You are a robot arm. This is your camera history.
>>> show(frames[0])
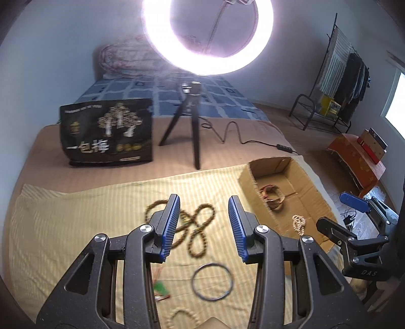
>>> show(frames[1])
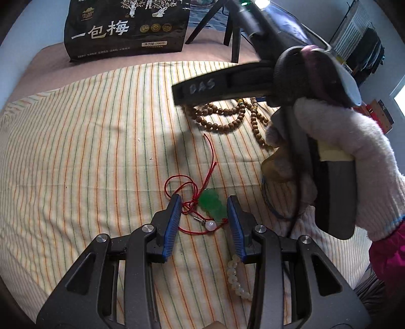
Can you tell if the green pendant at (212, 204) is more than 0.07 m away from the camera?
yes
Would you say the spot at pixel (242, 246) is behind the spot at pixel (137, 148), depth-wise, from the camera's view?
no
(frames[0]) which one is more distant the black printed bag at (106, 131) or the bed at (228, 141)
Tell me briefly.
The bed is farther.
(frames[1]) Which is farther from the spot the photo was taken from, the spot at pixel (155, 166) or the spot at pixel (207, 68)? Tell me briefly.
The spot at pixel (207, 68) is more distant.
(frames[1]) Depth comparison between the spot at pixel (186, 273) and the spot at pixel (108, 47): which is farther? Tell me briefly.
The spot at pixel (108, 47) is the more distant one.
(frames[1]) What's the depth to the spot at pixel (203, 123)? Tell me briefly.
Somewhere near 0.163 m.
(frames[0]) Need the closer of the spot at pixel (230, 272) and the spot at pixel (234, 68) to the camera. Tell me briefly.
The closer one is the spot at pixel (230, 272).
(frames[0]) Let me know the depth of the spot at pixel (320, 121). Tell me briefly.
Looks like 2.036 m.
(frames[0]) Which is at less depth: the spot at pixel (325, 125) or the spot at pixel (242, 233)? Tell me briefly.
It looks like the spot at pixel (242, 233) is nearer.
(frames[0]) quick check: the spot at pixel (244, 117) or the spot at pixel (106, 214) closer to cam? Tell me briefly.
It's the spot at pixel (106, 214).
